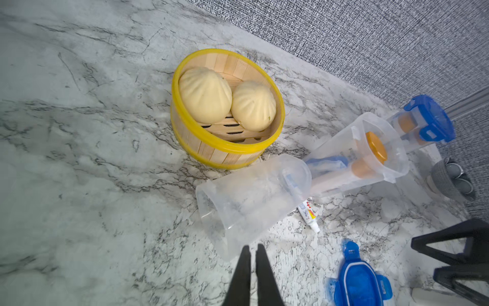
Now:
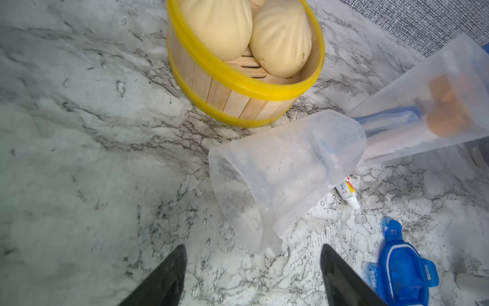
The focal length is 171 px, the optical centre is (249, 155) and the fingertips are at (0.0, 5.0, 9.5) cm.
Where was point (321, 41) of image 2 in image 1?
[282, 107]
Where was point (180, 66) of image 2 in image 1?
[179, 130]
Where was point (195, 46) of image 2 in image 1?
[189, 122]
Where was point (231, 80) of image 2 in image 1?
[214, 143]
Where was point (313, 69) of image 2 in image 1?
[276, 127]
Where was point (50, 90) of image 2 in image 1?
[87, 150]
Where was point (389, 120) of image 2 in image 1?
[330, 165]
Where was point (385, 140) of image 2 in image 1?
[330, 178]
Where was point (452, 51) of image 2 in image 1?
[356, 126]
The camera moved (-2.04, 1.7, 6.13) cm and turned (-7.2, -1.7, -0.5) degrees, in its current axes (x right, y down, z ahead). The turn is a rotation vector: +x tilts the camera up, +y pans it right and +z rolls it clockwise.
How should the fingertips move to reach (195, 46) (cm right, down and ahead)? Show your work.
In image 1: (189, 122)
Lens distortion: small
With the camera's turn undone = (189, 122) rotated by (7.2, 1.7, 0.5) degrees = (193, 99)
Shift in y = 99 − 46 = 53 px
Pixels from centre = 99 − 155 = -56 px
Depth = (focal length × move down − pixels from centre × move ahead) ÷ shift = (171 × 1.7 − (-56) × 6.13) ÷ 53 = (290.7 − (-343.28)) ÷ 53 = 633.98 ÷ 53 = 12.0 cm
Right of the camera ≈ -3.9 cm
Down from the camera ≈ -7.2 cm
Offset = (right, down, depth) − fingertips = (-3.9, -7.2, 12.0) − (0.0, 5.0, 9.5) = (-3.9, -12.2, 2.5) cm
Between the fingers? no
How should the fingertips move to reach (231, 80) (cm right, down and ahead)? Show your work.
In image 1: (214, 143)
Lens distortion: small, but non-square pixels can throw off triangulation
Depth ≈ 13.5 cm
Right of the camera ≈ -1.4 cm
Down from the camera ≈ -5.6 cm
Offset = (right, down, depth) − fingertips = (-1.4, -5.6, 13.5) − (0.0, 5.0, 9.5) = (-1.4, -10.6, 4.0) cm
Between the fingers? no
